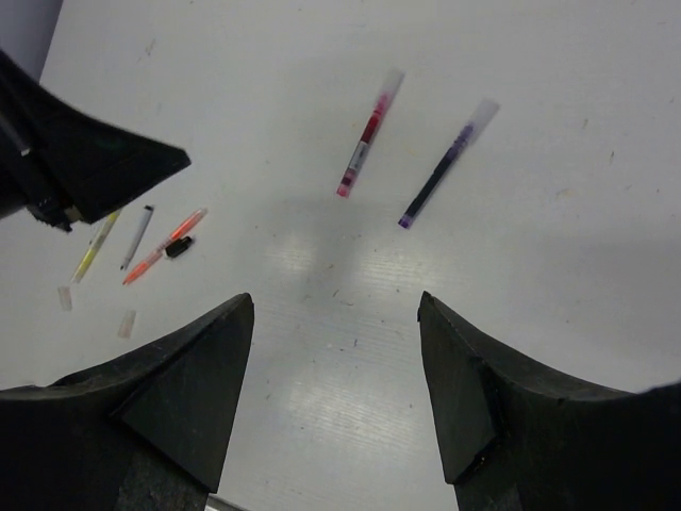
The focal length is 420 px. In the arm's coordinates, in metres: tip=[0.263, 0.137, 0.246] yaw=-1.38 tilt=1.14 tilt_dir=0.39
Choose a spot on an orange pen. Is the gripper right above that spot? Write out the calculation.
Orange pen: pixel (199, 213)
Spot straight below the gripper: (455, 330)
Error right in the image ≈ -0.291 m
Error up in the image ≈ 0.141 m
Image right, in the arm's axes = (cos(yaw), sin(yaw)) = (cos(-1.38), sin(-1.38)) = (0.190, -0.982)
Image up, in the arm's axes = (-sin(yaw), cos(yaw)) = (0.982, 0.190)
Move = error right × image right + error up × image up = -0.291 × (0.190, -0.982) + 0.141 × (0.982, 0.190) = (0.083, 0.313) m
Goal = tip + move = (0.263, 0.137) + (0.083, 0.313) = (0.346, 0.450) m
Distance to move = √(0.083² + 0.313²) = 0.324 m
Lined up (within 0.02 m)? 0.324 ≥ 0.02, so no
